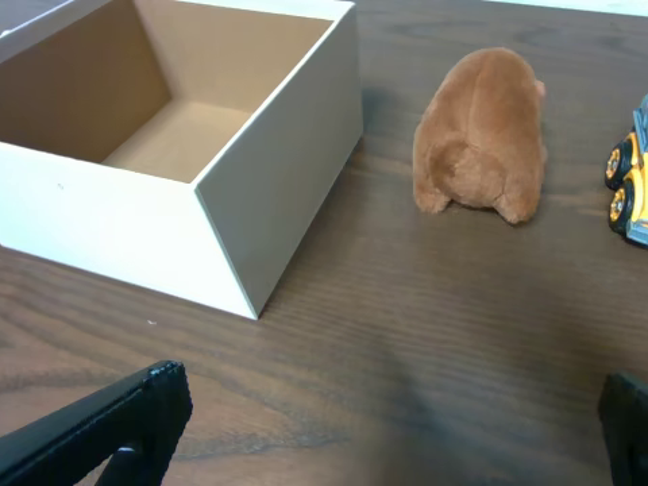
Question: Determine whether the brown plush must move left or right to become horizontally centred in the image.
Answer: left

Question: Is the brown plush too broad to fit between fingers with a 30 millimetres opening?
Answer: yes

